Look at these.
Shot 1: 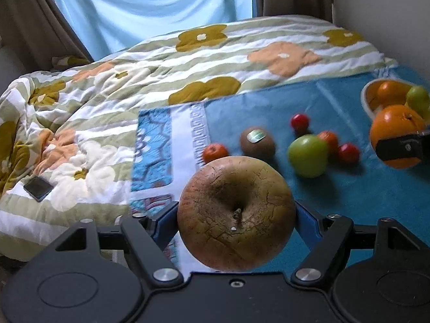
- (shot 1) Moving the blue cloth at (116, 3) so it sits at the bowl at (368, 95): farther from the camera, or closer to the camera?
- Closer.
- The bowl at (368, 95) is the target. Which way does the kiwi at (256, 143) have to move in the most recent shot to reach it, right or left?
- Right.
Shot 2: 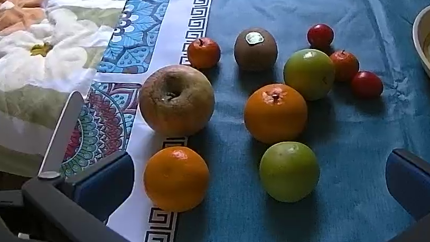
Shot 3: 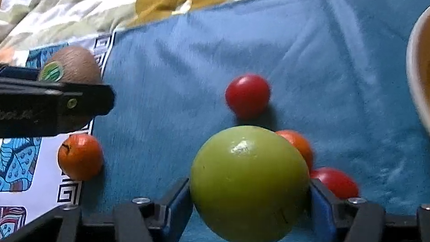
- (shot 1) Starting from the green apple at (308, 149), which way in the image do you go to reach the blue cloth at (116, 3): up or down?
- Up.
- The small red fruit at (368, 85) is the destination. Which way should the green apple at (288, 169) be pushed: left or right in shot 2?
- Right.
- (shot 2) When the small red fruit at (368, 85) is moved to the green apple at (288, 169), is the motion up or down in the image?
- Down.
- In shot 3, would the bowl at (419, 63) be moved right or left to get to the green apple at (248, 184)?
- Left.
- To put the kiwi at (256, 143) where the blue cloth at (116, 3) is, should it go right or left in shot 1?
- Left.
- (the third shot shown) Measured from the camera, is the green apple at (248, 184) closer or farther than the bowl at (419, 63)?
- Closer.
